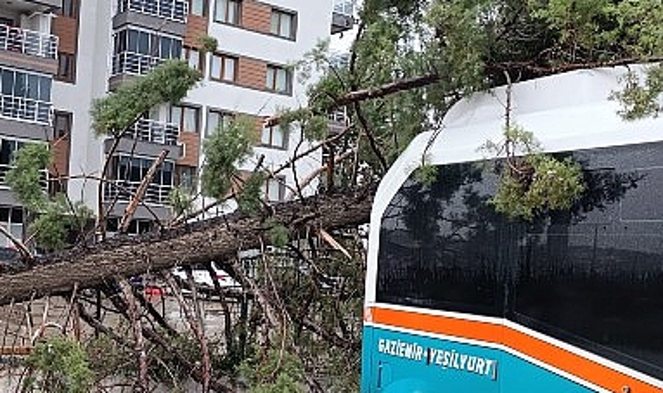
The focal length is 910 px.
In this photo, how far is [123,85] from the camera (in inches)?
342

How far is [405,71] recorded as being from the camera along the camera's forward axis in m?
7.79

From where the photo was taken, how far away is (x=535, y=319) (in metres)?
5.26

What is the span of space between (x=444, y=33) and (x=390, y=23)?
1.09 meters

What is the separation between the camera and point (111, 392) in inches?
313

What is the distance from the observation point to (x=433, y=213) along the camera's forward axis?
21.1 ft

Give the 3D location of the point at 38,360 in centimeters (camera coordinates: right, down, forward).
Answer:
(-243, 137, 734)

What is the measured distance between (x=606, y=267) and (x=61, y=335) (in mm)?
4951

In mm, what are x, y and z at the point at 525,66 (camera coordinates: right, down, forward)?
(1409, -945, 6835)

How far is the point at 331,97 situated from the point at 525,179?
335 centimetres

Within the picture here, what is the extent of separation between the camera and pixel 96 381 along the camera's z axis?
24.9 feet

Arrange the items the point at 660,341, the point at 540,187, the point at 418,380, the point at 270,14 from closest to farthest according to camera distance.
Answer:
the point at 660,341, the point at 540,187, the point at 418,380, the point at 270,14

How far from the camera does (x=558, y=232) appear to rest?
17.2 feet

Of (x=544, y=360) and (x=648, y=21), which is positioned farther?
(x=648, y=21)

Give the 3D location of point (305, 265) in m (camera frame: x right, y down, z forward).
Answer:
(-0.26, 0.70, 9.14)

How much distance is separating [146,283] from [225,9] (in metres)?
35.5

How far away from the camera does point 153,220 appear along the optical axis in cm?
918

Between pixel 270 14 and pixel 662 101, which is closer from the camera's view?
pixel 662 101

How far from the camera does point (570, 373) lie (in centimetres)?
495

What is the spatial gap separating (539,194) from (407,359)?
1.75 meters

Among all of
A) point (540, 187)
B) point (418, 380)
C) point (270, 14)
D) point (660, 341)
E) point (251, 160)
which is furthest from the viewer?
point (270, 14)

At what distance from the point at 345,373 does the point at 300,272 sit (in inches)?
46.4

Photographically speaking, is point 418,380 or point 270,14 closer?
point 418,380
